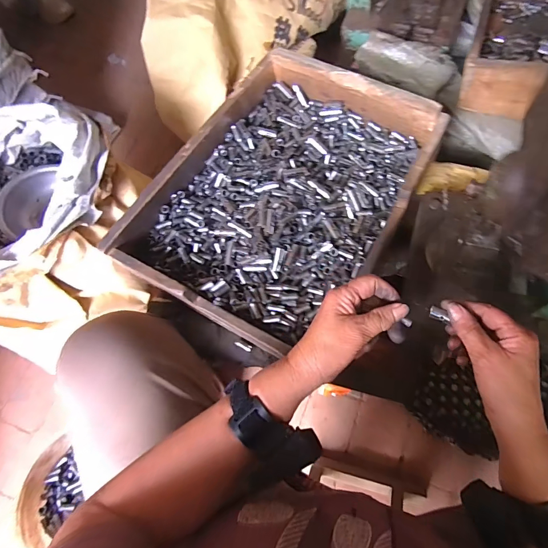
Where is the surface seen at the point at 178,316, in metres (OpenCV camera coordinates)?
(-0.142, 0.063, 0.600)

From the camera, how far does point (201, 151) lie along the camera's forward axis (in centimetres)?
61.4

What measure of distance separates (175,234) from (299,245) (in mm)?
193

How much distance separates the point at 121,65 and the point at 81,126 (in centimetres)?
87.3

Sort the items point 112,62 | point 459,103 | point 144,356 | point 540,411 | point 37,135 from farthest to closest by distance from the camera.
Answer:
point 112,62 → point 37,135 → point 459,103 → point 144,356 → point 540,411

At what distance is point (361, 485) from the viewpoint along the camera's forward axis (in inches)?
30.49

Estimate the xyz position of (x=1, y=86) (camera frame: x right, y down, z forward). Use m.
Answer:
(-0.643, -0.455, 0.951)

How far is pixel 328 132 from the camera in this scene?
633 mm

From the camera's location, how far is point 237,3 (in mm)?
814

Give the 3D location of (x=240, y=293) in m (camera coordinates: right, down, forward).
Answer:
(-0.046, 0.027, 0.557)

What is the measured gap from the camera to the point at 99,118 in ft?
3.930

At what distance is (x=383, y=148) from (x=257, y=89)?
0.247 metres

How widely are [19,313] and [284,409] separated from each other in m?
0.487

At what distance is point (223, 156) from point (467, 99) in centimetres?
44.9

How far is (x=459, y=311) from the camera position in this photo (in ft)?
1.156

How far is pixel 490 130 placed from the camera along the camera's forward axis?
0.603 meters

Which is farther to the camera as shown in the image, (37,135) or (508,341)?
(37,135)

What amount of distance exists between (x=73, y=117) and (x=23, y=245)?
0.232 m

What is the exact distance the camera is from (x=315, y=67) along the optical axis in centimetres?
59.7

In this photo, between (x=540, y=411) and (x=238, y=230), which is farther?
(x=238, y=230)

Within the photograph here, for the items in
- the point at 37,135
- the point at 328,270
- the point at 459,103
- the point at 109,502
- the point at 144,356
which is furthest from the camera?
the point at 37,135

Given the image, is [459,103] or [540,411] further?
[459,103]

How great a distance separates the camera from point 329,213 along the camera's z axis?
575 mm
